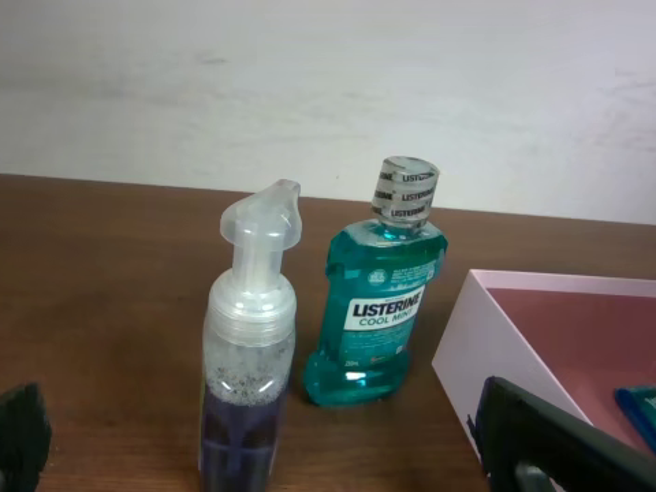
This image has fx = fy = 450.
Q: To approach the teal mouthwash bottle near (388, 248) from its side facing away from the gripper, should you come in from the left or right, in the camera's view?
A: right
B: left
A: A
Q: Judging by the camera image, is 'the gripper is not to the left of the teal mouthwash bottle near (388, 248)' true or false?
A: true
B: false
A: B
